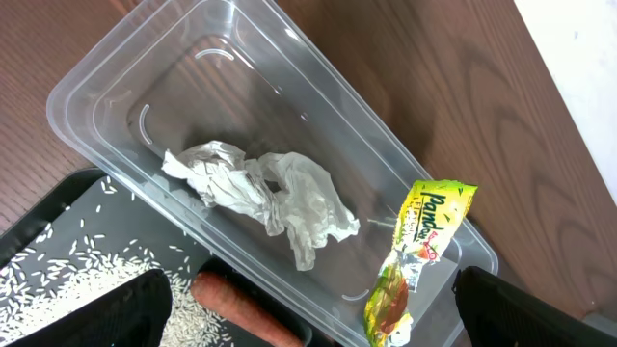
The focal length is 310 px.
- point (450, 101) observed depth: 35 cm.
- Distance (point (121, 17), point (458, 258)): 35 cm.
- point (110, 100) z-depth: 23 cm.
